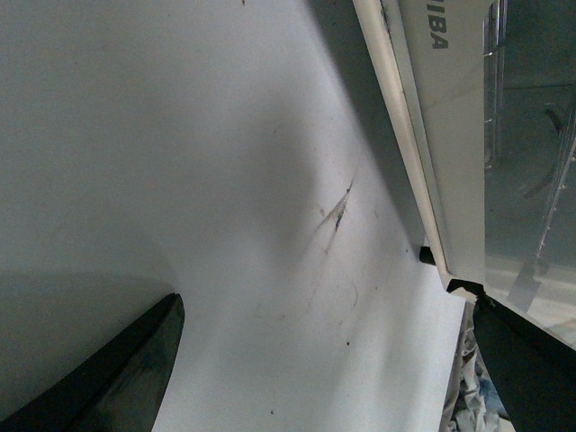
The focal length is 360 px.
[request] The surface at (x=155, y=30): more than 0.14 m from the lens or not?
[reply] No
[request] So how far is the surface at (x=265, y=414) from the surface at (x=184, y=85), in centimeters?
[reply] 12.8 cm
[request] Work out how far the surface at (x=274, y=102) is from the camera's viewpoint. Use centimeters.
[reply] 12.3 cm
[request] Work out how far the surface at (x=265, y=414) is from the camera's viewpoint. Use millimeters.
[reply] 147 mm
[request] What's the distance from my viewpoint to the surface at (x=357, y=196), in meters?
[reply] 0.196 m
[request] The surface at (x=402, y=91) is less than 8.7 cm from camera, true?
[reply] No
